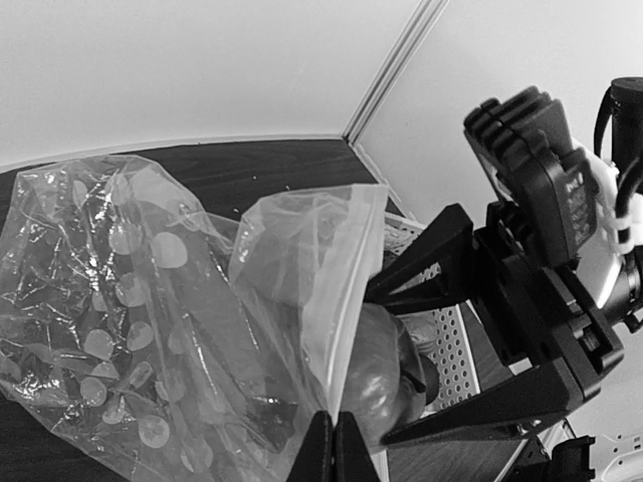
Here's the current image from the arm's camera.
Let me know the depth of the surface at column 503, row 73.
It's about 48.5 centimetres away.
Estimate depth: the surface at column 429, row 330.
Close to 39.9 centimetres.
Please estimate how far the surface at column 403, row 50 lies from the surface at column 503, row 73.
My estimate is 22.1 centimetres.
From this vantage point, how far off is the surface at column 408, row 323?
I'd say 39.7 centimetres.
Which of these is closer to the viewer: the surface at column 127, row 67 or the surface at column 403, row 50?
The surface at column 127, row 67 is closest.
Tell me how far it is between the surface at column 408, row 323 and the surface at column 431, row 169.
37.2 centimetres or so.
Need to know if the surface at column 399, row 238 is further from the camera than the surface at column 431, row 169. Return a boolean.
False
